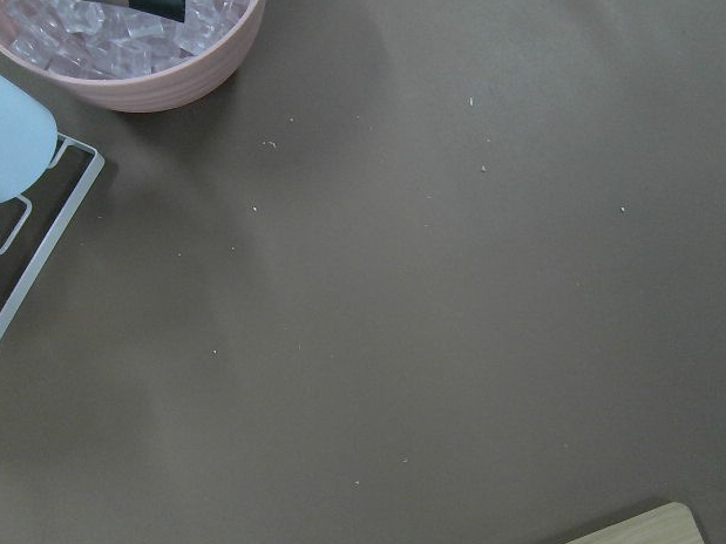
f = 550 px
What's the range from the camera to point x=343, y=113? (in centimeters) From the lens, point x=343, y=113 is about 43.7 cm away.
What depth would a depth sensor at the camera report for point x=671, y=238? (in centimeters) The camera is separated from point x=671, y=238 by 42.4 cm.
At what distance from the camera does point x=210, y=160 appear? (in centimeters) Point x=210, y=160 appears at a camera distance of 42.1 cm.
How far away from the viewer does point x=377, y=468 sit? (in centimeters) The depth of point x=377, y=468 is 37.0 cm.
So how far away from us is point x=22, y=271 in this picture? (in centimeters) Point x=22, y=271 is at a depth of 38.8 cm.
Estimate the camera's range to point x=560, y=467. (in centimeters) Looking through the camera, point x=560, y=467 is about 37.6 cm away.
